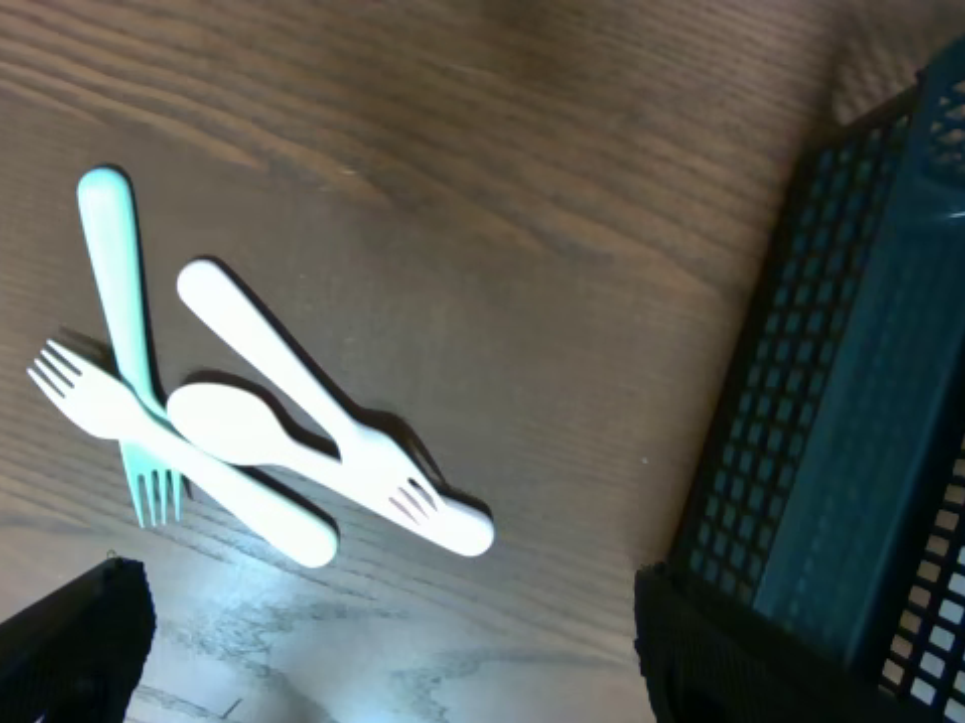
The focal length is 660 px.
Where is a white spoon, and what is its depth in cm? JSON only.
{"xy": [222, 415], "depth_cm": 29.3}
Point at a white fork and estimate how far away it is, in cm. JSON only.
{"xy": [87, 393], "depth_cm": 28.5}
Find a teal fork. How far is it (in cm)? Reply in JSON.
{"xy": [105, 200], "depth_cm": 28.8}
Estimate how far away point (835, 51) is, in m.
0.30
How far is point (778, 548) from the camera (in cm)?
22.9
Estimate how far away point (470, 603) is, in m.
0.31
